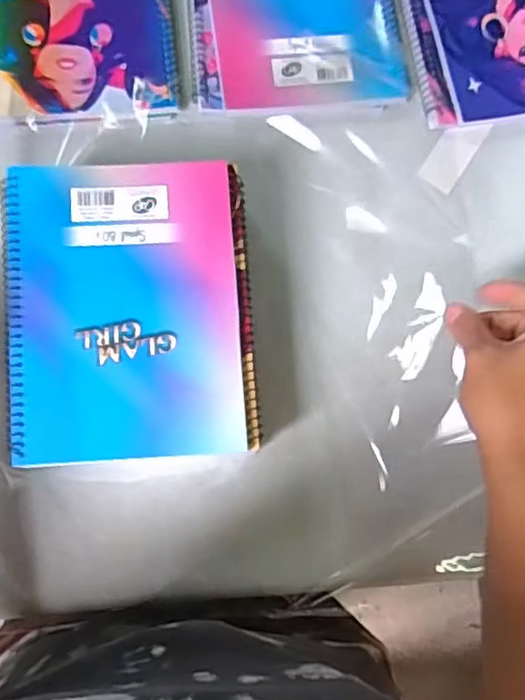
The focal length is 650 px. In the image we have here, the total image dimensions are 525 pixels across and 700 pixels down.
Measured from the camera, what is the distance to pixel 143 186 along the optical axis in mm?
441

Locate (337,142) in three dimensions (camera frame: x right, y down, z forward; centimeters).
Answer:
(5.7, -16.1, 52.4)

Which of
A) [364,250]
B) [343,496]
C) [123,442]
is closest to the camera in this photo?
[123,442]

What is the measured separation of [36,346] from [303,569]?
23.3 cm

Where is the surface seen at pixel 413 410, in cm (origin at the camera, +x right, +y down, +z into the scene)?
(10.7, 4.4, 46.6)

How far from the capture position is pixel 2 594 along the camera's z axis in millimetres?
414

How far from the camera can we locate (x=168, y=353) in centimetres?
41.4

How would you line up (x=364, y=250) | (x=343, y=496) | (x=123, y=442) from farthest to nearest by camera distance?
(x=364, y=250) → (x=343, y=496) → (x=123, y=442)

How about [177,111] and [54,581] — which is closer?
[54,581]

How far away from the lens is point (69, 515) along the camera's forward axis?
1.434 feet

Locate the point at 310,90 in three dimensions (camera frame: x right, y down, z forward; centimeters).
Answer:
(3.7, -20.3, 52.9)

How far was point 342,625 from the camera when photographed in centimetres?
51.3

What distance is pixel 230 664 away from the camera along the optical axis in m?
0.304

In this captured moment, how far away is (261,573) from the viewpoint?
0.437m

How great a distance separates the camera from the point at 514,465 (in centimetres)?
35.2

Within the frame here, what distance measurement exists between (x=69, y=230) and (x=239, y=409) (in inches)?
6.36

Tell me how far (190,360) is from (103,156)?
189 mm

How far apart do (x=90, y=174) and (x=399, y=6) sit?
11.92 inches

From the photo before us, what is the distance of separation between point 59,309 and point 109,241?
0.185ft

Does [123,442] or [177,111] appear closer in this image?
[123,442]

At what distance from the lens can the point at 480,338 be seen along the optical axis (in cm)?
40.2

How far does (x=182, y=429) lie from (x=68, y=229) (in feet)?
0.496
